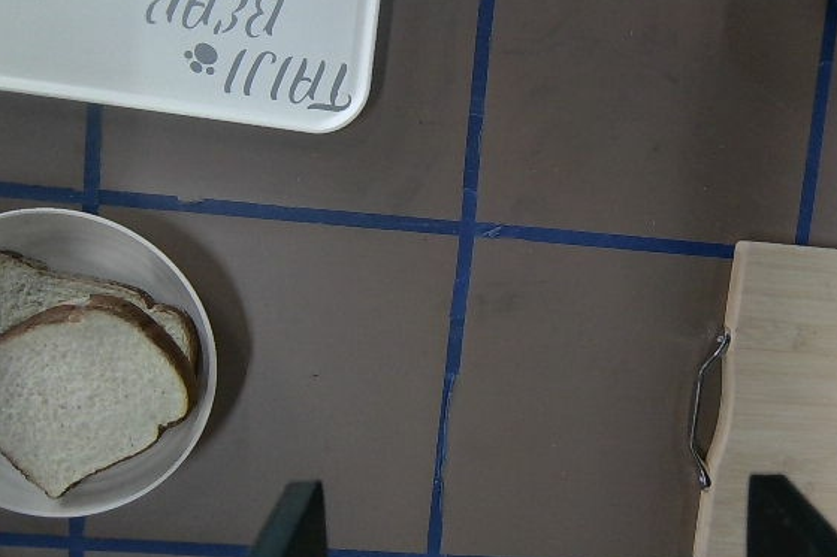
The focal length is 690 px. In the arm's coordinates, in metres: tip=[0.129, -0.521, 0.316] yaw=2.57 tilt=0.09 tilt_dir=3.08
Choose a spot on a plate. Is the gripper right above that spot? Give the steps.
Plate: pixel (76, 242)
Going straight down, the gripper lands at: (464, 305)
Offset right in the picture ~ -0.250 m
Offset up in the picture ~ 0.051 m
Picture right, in the arm's axes = (cos(yaw), sin(yaw)) = (cos(2.57), sin(2.57)) = (-0.841, 0.541)
Picture up, in the arm's axes = (-sin(yaw), cos(yaw)) = (-0.541, -0.841)
Move = offset right * picture right + offset up * picture up = -0.250 * (-0.841, 0.541) + 0.051 * (-0.541, -0.841) = (0.183, -0.178) m
New position = tip + move = (0.129, -0.521) + (0.183, -0.178) = (0.312, -0.699) m
Distance to move = sqrt(0.183**2 + (-0.178)**2) = 0.255 m
Lined up (within 0.02 m)? 0.255 >= 0.02, so no
